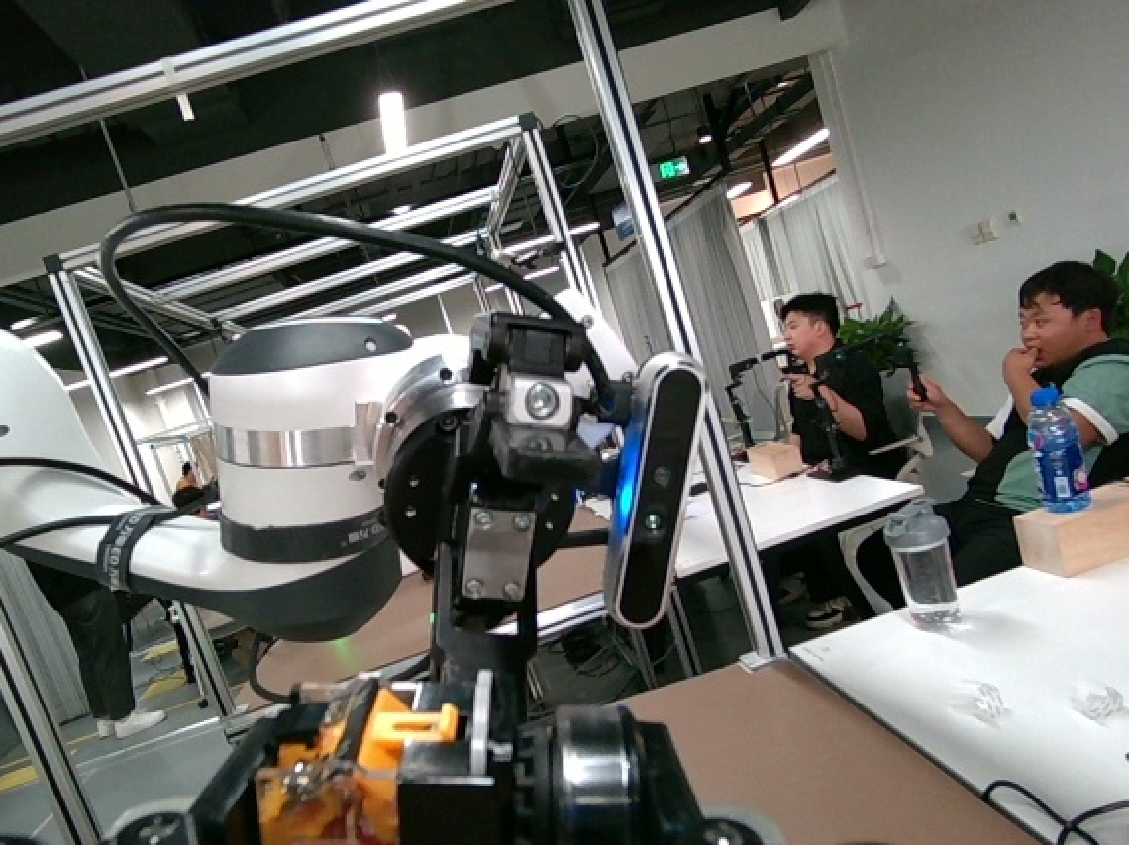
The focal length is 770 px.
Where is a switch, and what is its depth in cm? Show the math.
Location: (375, 812)
Edge pixels: (256, 782), (398, 827)
Span in pixels = √((398 - 256)² + (827 - 782)²) = 149 px
True span ≈ 2.6 cm
Depth = focal length × true span / span in pixels = 770 × 2.6 / 149 = 13.4 cm
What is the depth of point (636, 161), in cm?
117.6
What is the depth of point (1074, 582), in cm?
123.0
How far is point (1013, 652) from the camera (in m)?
1.087
